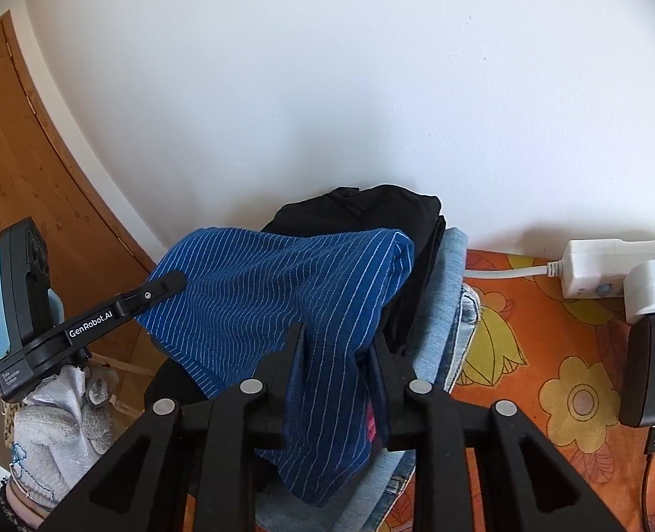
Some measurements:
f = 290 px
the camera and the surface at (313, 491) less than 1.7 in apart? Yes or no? no
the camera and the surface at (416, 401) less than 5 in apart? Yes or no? yes
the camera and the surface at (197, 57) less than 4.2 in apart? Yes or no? no
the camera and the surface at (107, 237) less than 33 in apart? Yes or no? no
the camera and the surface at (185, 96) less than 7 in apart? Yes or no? no
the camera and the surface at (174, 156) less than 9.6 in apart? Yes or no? no
